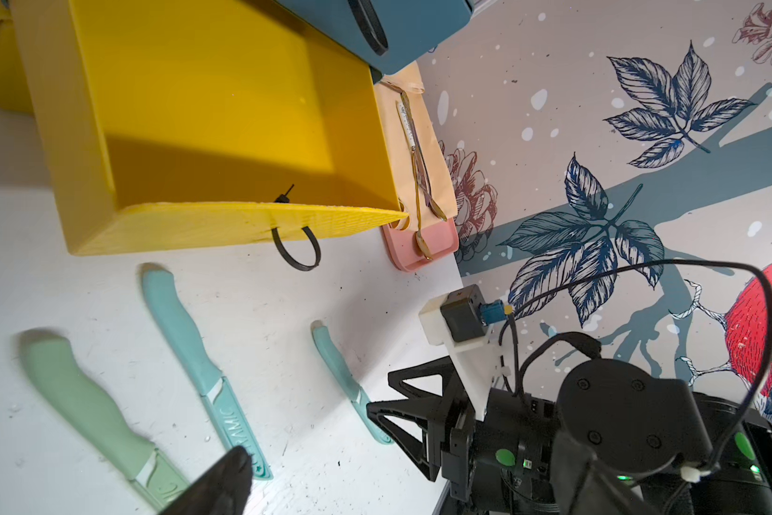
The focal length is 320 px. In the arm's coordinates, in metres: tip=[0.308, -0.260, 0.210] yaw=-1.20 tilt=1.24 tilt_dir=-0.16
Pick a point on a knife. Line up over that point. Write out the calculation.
Knife: at (178, 326)
Spot straight below the gripper: (140, 457)
Error right in the picture ≈ -0.004 m
Error up in the picture ≈ 0.075 m
Picture right, in the arm's axes = (cos(yaw), sin(yaw)) = (cos(-1.20), sin(-1.20)) = (0.362, -0.932)
Picture up, in the arm's axes = (-sin(yaw), cos(yaw)) = (0.932, 0.362)
Move = error right × picture right + error up × picture up = -0.004 × (0.362, -0.932) + 0.075 × (0.932, 0.362) = (0.068, 0.031) m
Target = tip + move = (0.308, -0.260) + (0.068, 0.031) = (0.376, -0.229) m
Length of the move = √(0.068² + 0.031²) = 0.075 m
Lined up before moving (within 0.02 m)? 0.075 ≥ 0.02, so no
